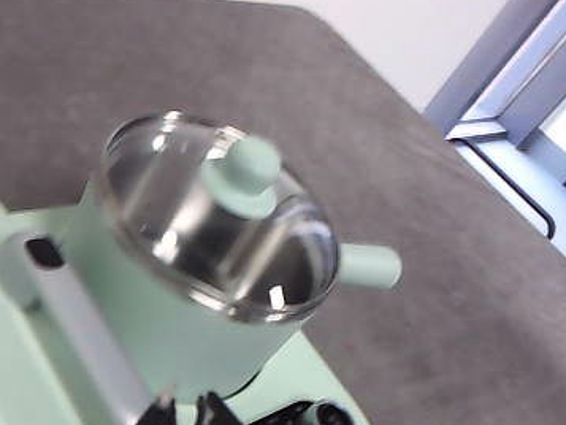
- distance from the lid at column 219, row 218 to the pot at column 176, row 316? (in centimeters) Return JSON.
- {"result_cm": 6.4}
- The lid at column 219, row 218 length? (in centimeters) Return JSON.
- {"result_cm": 15.2}
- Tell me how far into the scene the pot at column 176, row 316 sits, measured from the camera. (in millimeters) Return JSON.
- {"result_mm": 372}
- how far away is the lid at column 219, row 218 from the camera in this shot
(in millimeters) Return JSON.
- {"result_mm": 401}
